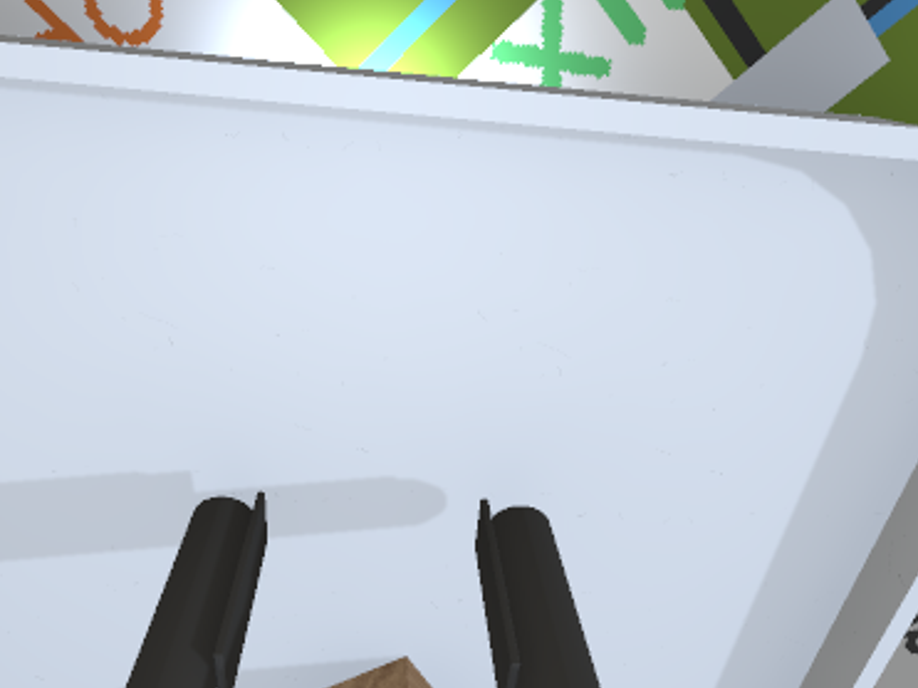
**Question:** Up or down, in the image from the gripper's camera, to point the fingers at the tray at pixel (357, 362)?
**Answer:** up

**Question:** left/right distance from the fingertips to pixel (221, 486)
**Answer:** 3.0 cm left

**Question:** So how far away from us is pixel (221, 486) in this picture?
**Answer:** 12.7 cm

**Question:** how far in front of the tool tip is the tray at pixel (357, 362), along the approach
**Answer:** 0.8 cm

